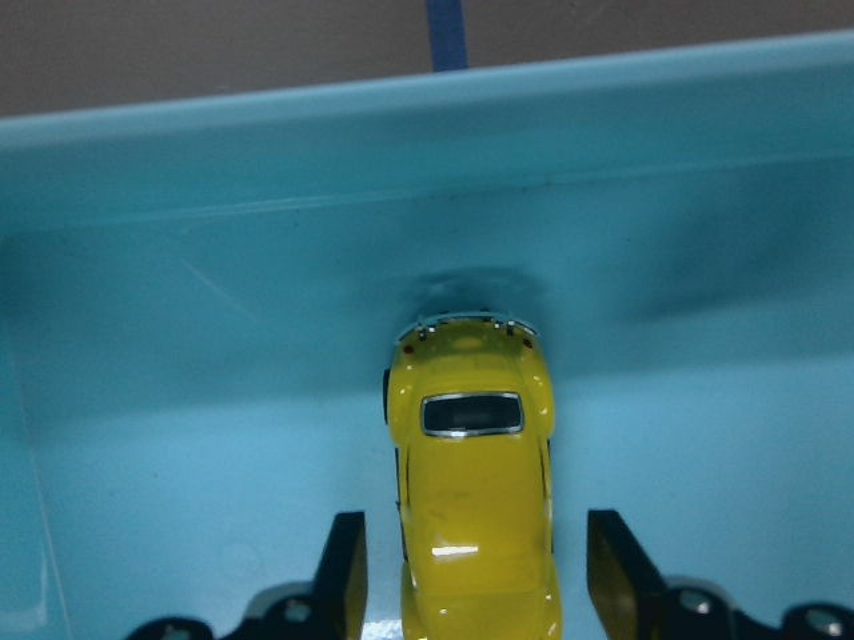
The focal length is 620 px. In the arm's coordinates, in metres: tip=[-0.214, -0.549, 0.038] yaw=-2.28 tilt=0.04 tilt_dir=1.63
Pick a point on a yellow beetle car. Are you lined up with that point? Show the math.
Yellow beetle car: pixel (467, 386)
Where the gripper would land: (476, 547)
Gap right in the picture ≈ -0.002 m
Gap up in the picture ≈ 0.042 m
Picture right, in the arm's axes = (cos(yaw), sin(yaw)) = (cos(-2.28), sin(-2.28)) = (-0.651, -0.759)
Picture up, in the arm's axes = (-sin(yaw), cos(yaw)) = (0.759, -0.651)
Move = gap right × picture right + gap up × picture up = -0.002 × (-0.651, -0.759) + 0.042 × (0.759, -0.651) = (0.033, -0.026) m
New position = tip + move = (-0.214, -0.549) + (0.033, -0.026) = (-0.181, -0.575) m
Length of the move = √(0.033² + (-0.026)²) = 0.042 m
Lined up (within 0.02 m)? 0.042 ≥ 0.02, so no
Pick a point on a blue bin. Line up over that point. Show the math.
Blue bin: pixel (218, 260)
Where the gripper would land: (476, 547)
Gap right in the picture ≈ -0.075 m
Gap up in the picture ≈ 0.074 m
Picture right, in the arm's axes = (cos(yaw), sin(yaw)) = (cos(-2.28), sin(-2.28)) = (-0.651, -0.759)
Picture up, in the arm's axes = (-sin(yaw), cos(yaw)) = (0.759, -0.651)
Move = gap right × picture right + gap up × picture up = -0.075 × (-0.651, -0.759) + 0.074 × (0.759, -0.651) = (0.105, 0.009) m
New position = tip + move = (-0.214, -0.549) + (0.105, 0.009) = (-0.109, -0.540) m
Length of the move = √(0.105² + 0.009²) = 0.105 m
Lined up already (within 0.02 m)? 0.105 ≥ 0.02, so no
